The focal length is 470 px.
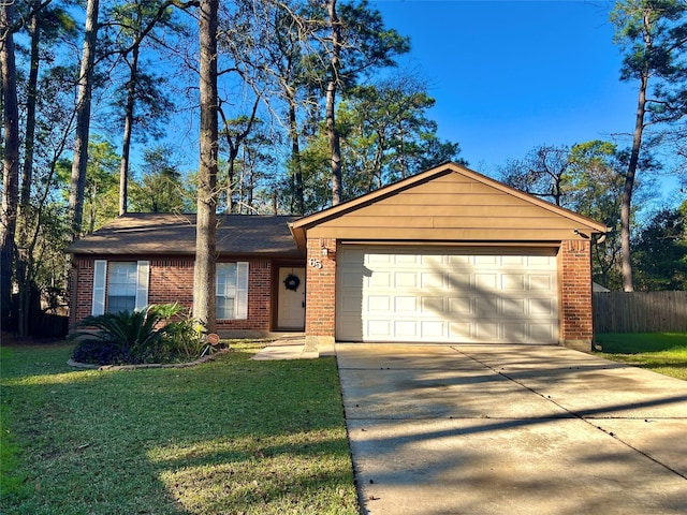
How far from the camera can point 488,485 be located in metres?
3.08

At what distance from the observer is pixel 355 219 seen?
995 centimetres

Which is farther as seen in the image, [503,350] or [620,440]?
[503,350]

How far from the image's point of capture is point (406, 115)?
24.8 metres

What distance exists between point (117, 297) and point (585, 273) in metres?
11.7

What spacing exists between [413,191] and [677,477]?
743 centimetres

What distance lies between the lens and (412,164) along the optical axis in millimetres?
26484

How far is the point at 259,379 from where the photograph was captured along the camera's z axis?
6.41 m

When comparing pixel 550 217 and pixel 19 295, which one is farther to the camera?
pixel 19 295

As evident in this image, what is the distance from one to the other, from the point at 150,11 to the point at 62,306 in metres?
12.9

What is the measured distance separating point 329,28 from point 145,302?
8523mm

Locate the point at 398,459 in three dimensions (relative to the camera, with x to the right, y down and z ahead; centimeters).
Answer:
(42, 152, 352)

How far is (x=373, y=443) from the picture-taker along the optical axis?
12.6 ft

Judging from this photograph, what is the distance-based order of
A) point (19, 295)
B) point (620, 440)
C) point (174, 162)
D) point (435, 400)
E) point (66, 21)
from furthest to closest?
point (174, 162) > point (66, 21) > point (19, 295) > point (435, 400) > point (620, 440)

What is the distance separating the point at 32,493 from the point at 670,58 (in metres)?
26.1

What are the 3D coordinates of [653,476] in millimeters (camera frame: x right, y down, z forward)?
(2139, 1516, 3232)

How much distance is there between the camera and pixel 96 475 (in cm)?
314

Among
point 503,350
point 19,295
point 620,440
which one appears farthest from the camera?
point 19,295

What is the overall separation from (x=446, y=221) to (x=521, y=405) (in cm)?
538

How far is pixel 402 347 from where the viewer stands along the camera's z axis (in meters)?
9.62

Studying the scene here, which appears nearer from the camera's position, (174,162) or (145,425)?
(145,425)

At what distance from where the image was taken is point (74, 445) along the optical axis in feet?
12.3

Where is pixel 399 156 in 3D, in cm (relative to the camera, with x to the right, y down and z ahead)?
(312, -561, 2589)
